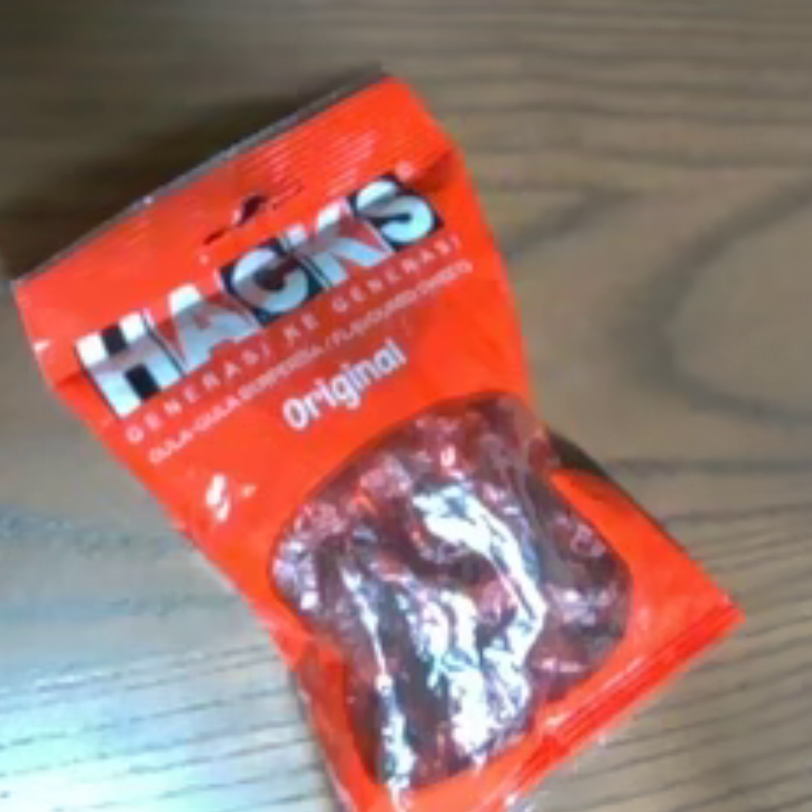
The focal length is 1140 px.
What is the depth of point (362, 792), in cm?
24.6
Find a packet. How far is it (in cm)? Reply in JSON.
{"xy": [278, 341], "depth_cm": 24.8}
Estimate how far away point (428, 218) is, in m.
0.267
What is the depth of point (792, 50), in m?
0.334
